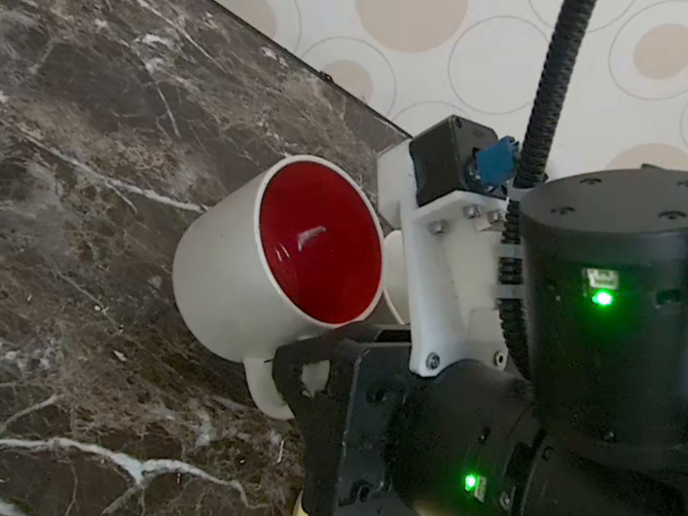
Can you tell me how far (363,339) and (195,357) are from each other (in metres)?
0.173

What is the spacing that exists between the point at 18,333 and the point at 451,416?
0.766 ft

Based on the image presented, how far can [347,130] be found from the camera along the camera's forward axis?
59.1cm

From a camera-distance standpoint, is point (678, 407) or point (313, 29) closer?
point (678, 407)

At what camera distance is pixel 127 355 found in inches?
14.82

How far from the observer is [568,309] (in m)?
0.159

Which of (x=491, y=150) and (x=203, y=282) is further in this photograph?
(x=203, y=282)

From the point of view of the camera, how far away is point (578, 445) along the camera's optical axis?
168 millimetres

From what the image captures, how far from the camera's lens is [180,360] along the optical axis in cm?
39.0

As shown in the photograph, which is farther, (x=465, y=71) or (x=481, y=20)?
(x=465, y=71)

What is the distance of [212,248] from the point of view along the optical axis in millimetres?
322

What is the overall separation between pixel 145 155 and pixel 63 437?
182 mm

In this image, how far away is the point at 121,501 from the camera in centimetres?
33.8

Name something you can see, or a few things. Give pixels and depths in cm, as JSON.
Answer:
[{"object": "mug", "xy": [292, 256], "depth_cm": 37.4}]

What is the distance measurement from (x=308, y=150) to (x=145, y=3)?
0.165 meters

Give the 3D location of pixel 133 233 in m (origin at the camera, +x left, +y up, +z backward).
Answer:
(0.125, 0.016, -0.416)

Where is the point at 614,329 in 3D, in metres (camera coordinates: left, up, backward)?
(-0.066, -0.016, -0.152)

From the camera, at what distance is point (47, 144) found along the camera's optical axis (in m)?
0.413
